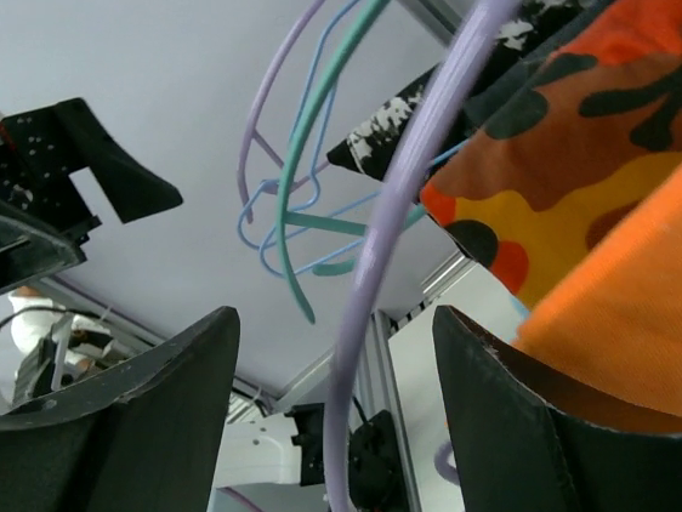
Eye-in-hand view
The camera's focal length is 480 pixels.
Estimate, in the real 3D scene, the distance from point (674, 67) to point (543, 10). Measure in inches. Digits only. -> 7.9
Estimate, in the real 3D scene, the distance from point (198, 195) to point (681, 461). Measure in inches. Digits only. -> 28.3
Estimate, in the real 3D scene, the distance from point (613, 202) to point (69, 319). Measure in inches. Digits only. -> 32.4
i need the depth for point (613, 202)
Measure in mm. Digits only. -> 230
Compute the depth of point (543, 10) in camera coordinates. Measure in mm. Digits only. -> 356
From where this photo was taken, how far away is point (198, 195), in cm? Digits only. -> 71.0
